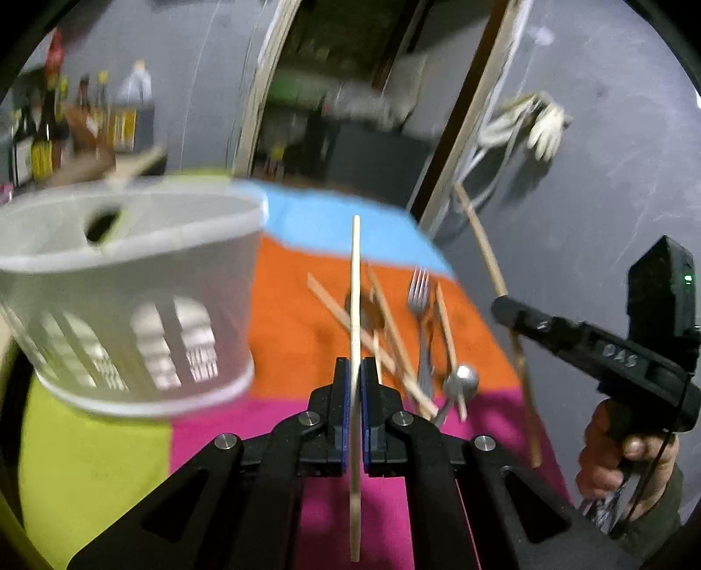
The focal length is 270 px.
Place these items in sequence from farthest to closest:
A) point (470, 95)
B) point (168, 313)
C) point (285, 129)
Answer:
point (285, 129) > point (470, 95) > point (168, 313)

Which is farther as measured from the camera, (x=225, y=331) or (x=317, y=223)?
(x=317, y=223)

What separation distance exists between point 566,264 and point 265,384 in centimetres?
81.2

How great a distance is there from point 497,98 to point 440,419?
1032 millimetres

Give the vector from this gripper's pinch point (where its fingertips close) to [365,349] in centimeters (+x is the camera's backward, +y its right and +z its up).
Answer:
(-10.3, 1.2, -1.2)

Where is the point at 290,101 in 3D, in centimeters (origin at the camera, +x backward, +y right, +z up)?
(-141.2, -41.1, 129.2)

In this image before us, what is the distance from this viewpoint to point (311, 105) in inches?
60.44

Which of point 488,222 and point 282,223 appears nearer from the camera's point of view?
point 282,223

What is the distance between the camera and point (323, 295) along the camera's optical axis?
0.27m

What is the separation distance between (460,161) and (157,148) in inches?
38.09

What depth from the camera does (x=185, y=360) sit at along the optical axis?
0.11 m

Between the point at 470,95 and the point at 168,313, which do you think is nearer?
the point at 168,313

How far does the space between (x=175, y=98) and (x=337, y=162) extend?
73.6 centimetres

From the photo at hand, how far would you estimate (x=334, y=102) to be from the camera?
3.252ft

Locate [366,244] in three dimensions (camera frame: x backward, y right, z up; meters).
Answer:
(-0.369, 0.020, 0.072)

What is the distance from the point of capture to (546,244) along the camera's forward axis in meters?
0.65

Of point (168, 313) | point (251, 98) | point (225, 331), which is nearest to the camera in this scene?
point (168, 313)

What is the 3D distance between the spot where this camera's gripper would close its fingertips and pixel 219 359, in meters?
0.07

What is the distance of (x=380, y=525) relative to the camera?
0.12 meters

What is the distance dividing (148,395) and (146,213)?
9.8cm

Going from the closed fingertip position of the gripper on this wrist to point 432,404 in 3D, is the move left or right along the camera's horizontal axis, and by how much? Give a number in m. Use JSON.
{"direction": "right", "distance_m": 0.063}

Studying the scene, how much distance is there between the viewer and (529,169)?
679mm

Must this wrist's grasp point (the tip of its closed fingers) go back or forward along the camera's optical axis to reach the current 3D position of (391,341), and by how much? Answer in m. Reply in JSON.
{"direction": "forward", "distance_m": 0.120}

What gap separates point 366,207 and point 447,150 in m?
0.65

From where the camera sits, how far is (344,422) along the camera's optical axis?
3.12 inches

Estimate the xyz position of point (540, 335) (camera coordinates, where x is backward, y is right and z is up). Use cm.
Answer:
(-13.8, 11.9, -2.5)

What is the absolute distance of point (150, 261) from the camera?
69mm
